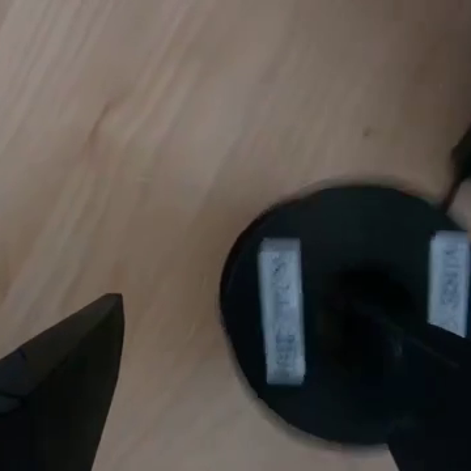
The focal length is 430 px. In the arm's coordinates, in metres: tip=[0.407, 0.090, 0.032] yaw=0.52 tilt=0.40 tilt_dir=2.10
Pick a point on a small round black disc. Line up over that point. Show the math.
Small round black disc: at (361, 314)
Going straight down, the gripper lands at: (233, 307)
Gap right in the picture ~ 0.027 m
Gap up in the picture ~ 0.002 m
Picture right, in the arm's axes = (cos(yaw), sin(yaw)) = (cos(0.52), sin(0.52)) = (0.868, 0.497)
Picture up, in the arm's axes = (-sin(yaw), cos(yaw)) = (-0.497, 0.868)
Move = gap right * picture right + gap up * picture up = 0.027 * (0.868, 0.497) + 0.002 * (-0.497, 0.868) = (0.022, 0.015) m
Goal = tip + move = (0.407, 0.090) + (0.022, 0.015) = (0.429, 0.105) m
Length of the move = sqrt(0.022**2 + 0.015**2) = 0.027 m
Lined up before moving (within 0.02 m)? 0.027 >= 0.02, so no
